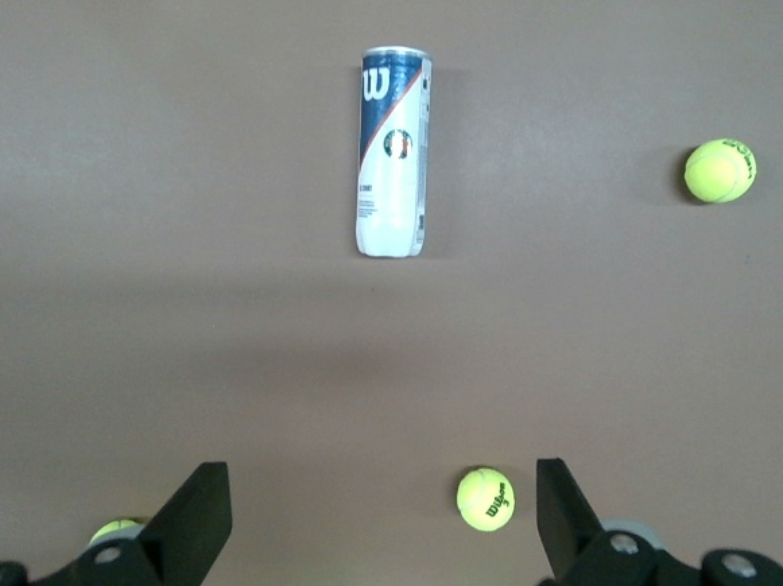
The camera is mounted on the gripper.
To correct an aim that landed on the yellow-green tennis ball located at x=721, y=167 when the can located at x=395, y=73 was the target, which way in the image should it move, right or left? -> left
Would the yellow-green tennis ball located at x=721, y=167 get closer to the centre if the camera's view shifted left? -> no
